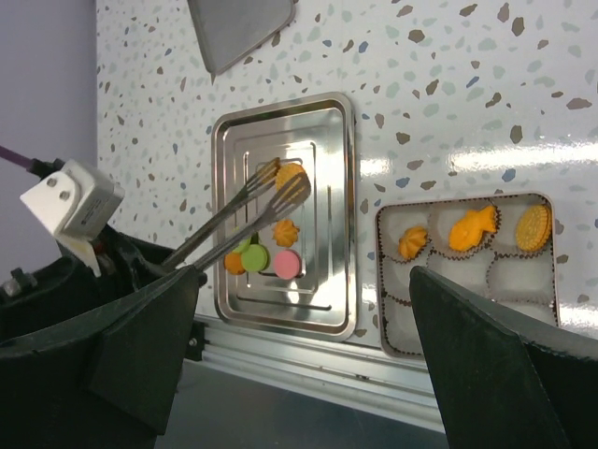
Input: If someone who confuses left with right were asked to point at the object on the right here, which would they point at, the green round cookie at x=254, y=259 or the orange flower cookie at x=412, y=242?
Output: the green round cookie
Input: Seen by the camera, which item is not farther right, the green round cookie at x=254, y=259 or the orange flower cookie at x=412, y=242?
Output: the green round cookie
Input: If the image were rotated 180 degrees in its own plane, which side of the pink round cookie at x=287, y=261 would the orange fish-shaped cookie at x=465, y=236 be on, left or right?
Output: left
Input: If the orange round sandwich cookie at x=534, y=224 started tipping sideways toward the pink round cookie at x=287, y=261, which side of the orange round sandwich cookie at x=534, y=224, right or left as the camera sees it, would need a brace?
Output: left
